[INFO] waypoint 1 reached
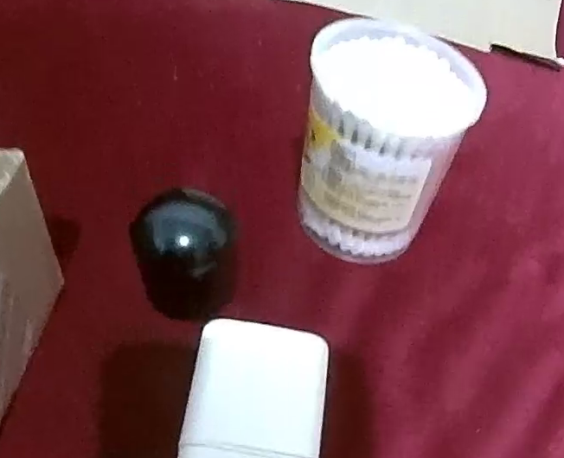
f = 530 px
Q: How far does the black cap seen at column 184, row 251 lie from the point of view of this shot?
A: 17.3 centimeters
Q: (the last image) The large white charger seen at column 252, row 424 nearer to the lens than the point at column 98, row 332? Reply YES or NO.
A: YES
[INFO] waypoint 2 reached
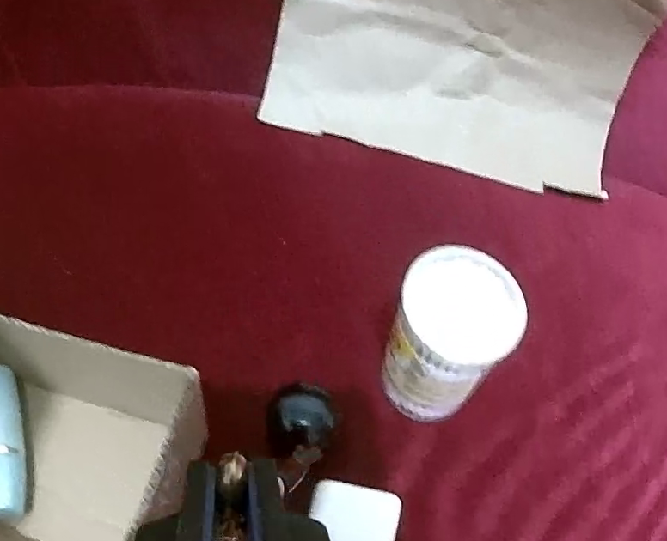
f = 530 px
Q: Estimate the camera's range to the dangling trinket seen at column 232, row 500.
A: 10.7 centimeters
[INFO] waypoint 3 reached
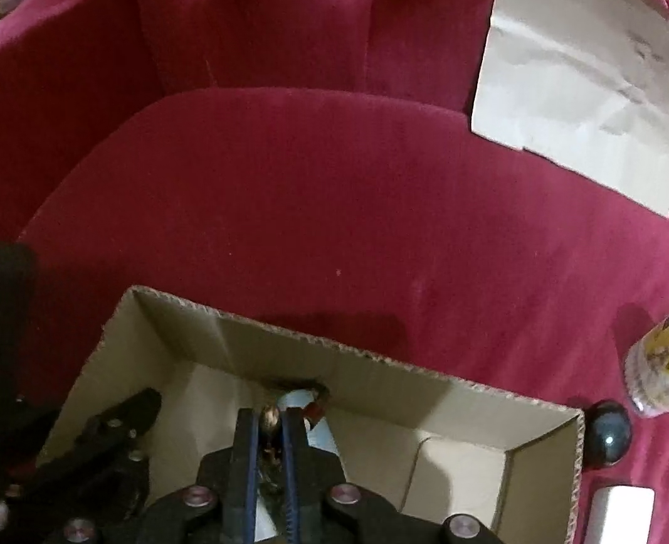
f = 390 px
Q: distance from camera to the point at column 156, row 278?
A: 24.1 centimeters
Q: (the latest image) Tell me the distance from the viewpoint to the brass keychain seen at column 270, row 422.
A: 11.0 centimeters
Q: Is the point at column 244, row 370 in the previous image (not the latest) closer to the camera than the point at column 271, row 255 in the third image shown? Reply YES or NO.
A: NO
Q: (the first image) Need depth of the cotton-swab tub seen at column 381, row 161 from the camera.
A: 17.3 centimeters
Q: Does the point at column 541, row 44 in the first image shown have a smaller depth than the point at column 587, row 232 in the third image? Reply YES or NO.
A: NO
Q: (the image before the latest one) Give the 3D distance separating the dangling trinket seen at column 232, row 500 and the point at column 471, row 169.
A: 36.7 centimeters
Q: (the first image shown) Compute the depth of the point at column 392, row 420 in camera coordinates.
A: 17.8 centimeters
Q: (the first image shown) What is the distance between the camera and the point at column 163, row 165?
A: 24.3 centimeters
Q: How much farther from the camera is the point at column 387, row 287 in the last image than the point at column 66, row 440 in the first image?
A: 8.1 centimeters
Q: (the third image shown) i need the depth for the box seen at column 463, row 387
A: 13.6 centimeters
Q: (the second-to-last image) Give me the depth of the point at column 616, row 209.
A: 42.0 centimeters
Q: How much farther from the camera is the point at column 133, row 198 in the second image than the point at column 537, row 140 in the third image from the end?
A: 7.4 centimeters
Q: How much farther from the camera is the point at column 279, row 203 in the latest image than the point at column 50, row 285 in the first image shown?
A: 9.8 centimeters
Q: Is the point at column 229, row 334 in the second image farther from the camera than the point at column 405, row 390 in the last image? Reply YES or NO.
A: YES
